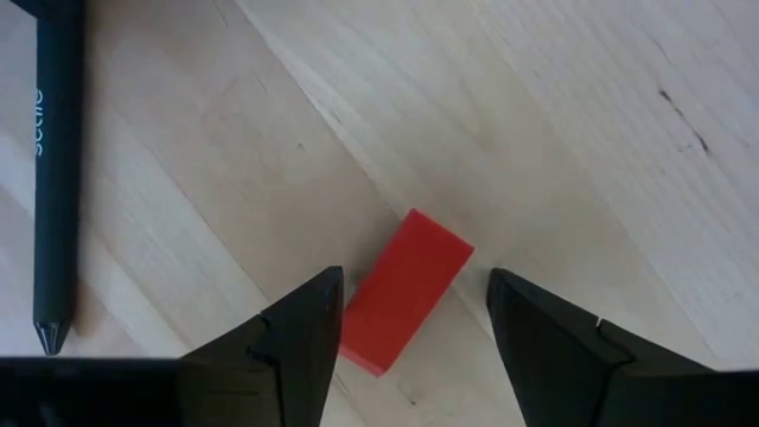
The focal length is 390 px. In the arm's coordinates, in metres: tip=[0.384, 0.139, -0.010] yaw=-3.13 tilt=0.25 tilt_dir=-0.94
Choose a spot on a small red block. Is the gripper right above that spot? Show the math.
Small red block: pixel (403, 291)
Going straight down, the gripper lands at: (418, 284)
Error right in the image ≈ -0.004 m
Error up in the image ≈ 0.000 m
Image right, in the arm's axes = (cos(yaw), sin(yaw)) = (cos(-3.13), sin(-3.13)) = (-1.000, -0.012)
Image up, in the arm's axes = (-sin(yaw), cos(yaw)) = (0.012, -1.000)
Move = error right × image right + error up × image up = -0.004 × (-1.000, -0.012) + 0.000 × (0.012, -1.000) = (0.004, 0.000) m
Target = tip + move = (0.384, 0.139) + (0.004, 0.000) = (0.388, 0.139) m
Length of the move = √(0.004² + 0.000²) = 0.004 m
Lined up (within 0.02 m)? 0.004 < 0.02, so yes
